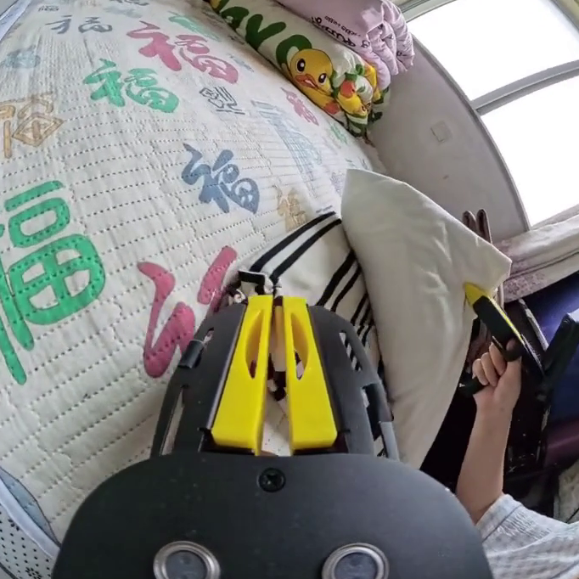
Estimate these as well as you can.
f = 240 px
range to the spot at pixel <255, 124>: 28 centimeters
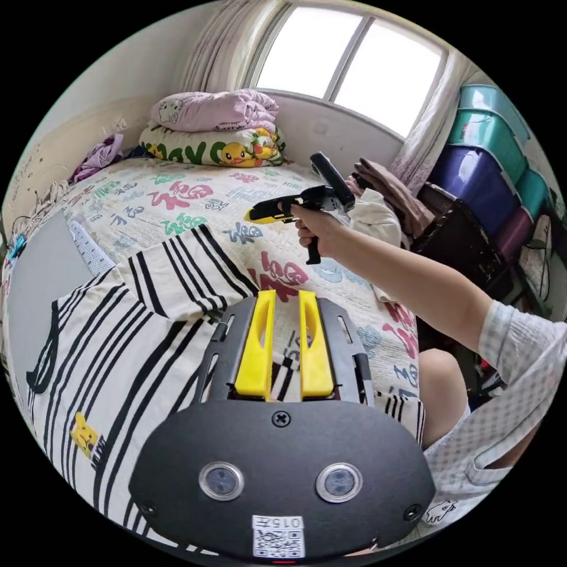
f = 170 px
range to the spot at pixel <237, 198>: 42 centimeters
